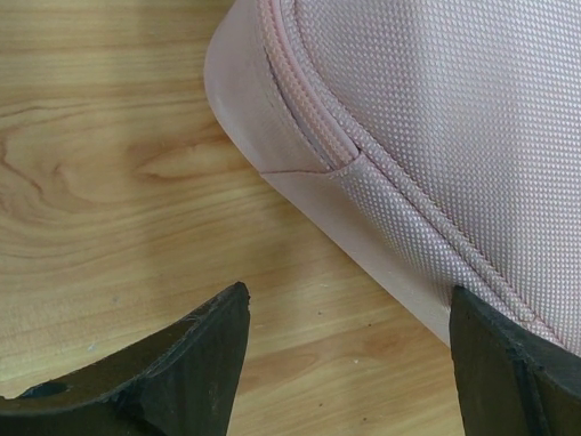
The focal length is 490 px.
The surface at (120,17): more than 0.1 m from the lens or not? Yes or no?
yes
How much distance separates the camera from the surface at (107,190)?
0.191 m from the camera.
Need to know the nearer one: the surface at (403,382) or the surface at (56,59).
That's the surface at (56,59).
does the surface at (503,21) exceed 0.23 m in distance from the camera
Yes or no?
no
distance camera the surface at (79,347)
Close to 0.192 m.
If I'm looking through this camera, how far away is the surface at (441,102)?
The surface at (441,102) sits about 0.126 m away.
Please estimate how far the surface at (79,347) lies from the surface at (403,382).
0.143 m or so.
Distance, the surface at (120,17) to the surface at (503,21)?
About 0.133 m apart.
